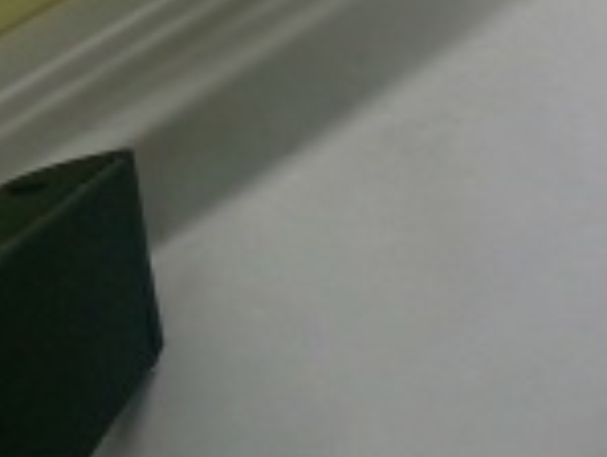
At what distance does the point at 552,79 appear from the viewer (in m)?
0.108

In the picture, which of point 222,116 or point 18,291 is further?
point 222,116

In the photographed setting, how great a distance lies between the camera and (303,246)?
4.18 inches

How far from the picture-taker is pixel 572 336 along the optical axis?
0.311 feet

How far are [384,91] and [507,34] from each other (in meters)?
0.018

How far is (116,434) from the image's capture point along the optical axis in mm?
102

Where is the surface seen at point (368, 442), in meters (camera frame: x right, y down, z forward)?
(0.007, 0.023, 0.095)

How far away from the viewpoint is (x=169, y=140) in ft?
0.377

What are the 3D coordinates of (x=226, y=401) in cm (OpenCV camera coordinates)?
(-0.8, 1.9, 10.1)

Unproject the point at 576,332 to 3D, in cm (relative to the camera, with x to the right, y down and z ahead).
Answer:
(3.0, 1.2, 9.5)

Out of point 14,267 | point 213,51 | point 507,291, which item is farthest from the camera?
point 213,51

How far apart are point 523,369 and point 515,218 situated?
1.8cm

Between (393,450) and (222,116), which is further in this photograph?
(222,116)

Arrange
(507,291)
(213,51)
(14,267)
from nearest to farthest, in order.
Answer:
(14,267) < (507,291) < (213,51)

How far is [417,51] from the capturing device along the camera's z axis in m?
0.114

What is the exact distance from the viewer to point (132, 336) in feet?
0.299

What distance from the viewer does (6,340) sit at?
7.4cm

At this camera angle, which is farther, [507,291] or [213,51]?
[213,51]

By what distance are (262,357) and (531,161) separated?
3.9 cm

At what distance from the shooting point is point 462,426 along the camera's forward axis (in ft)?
0.308
